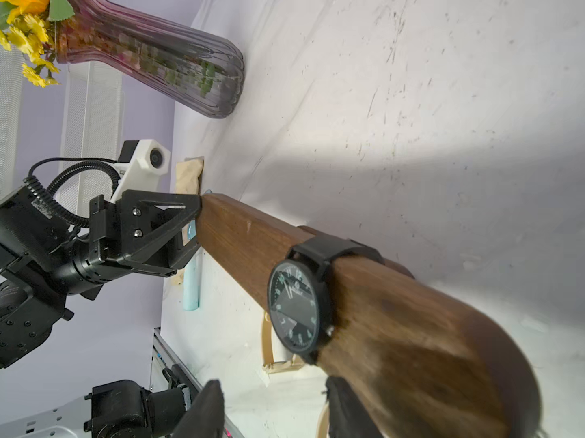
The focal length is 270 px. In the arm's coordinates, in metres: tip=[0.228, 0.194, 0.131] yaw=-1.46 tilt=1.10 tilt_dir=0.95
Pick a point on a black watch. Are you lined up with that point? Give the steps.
Black watch: pixel (300, 303)
Going straight down, the gripper lands at: (439, 352)
Gap right in the picture ≈ -0.013 m
Gap up in the picture ≈ 0.028 m
Picture right, in the arm's axes = (cos(yaw), sin(yaw)) = (cos(-1.46), sin(-1.46)) = (0.111, -0.994)
Picture up, in the arm's axes = (-sin(yaw), cos(yaw)) = (0.994, 0.111)
Move = gap right * picture right + gap up * picture up = -0.013 * (0.111, -0.994) + 0.028 * (0.994, 0.111) = (0.026, 0.016) m
Target = tip + move = (0.228, 0.194) + (0.026, 0.016) = (0.254, 0.210) m
Distance to move = sqrt(0.026^2 + 0.016^2) = 0.031 m
Lined up (within 0.02 m)? 0.031 >= 0.02, so no
